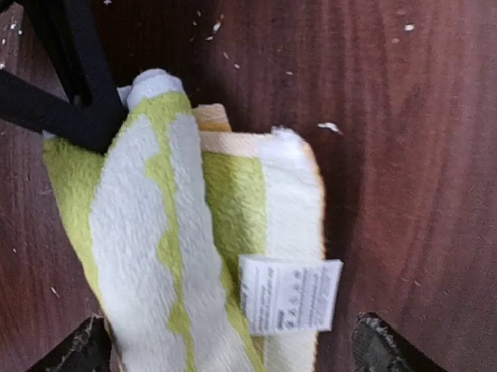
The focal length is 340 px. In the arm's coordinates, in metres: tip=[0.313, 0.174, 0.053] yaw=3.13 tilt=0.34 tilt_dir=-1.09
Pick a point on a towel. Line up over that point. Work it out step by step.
Towel: at (162, 212)
Going straight down, the gripper lands at: (235, 325)
Gap right in the picture ≈ -0.018 m
Gap up in the picture ≈ 0.039 m
Picture right, in the arm's axes = (cos(yaw), sin(yaw)) = (cos(3.13), sin(3.13)) = (-1.000, 0.012)
Picture up, in the arm's axes = (-sin(yaw), cos(yaw)) = (-0.012, -1.000)
Move = gap right × picture right + gap up × picture up = -0.018 × (-1.000, 0.012) + 0.039 × (-0.012, -1.000) = (0.018, -0.039) m
Goal = tip + move = (0.313, 0.174) + (0.018, -0.039) = (0.331, 0.135) m
Length of the move = √(0.018² + (-0.039)²) = 0.043 m
Lined up before moving (within 0.02 m)? 0.043 ≥ 0.02, so no
